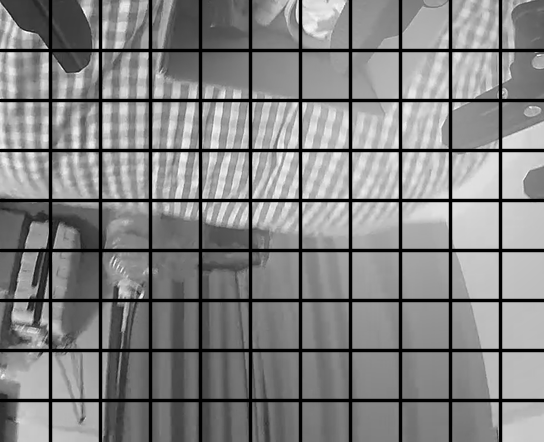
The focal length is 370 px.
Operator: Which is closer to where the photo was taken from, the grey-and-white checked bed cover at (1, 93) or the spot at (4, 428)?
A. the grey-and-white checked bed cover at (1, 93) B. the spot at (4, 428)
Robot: A
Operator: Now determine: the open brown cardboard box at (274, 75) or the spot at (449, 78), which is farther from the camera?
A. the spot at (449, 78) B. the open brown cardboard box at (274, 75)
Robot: A
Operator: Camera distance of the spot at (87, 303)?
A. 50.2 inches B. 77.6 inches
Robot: B
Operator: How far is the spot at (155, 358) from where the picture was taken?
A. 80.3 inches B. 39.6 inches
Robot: A
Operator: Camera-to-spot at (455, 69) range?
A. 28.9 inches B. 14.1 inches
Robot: B
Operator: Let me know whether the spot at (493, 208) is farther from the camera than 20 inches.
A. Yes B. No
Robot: A
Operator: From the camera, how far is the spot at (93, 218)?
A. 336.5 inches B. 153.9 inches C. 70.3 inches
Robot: C
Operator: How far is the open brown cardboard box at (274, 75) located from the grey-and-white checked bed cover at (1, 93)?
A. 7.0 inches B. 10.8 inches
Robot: B
